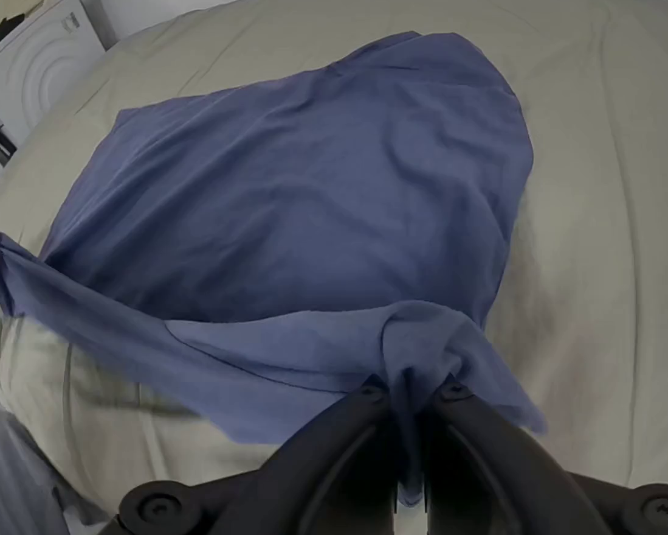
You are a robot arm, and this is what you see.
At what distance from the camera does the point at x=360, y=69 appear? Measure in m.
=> About 0.35 metres
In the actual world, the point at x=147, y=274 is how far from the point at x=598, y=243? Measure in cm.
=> About 40 centimetres
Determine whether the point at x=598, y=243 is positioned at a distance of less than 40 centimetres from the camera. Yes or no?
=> Yes
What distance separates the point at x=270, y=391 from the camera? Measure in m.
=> About 0.19 metres
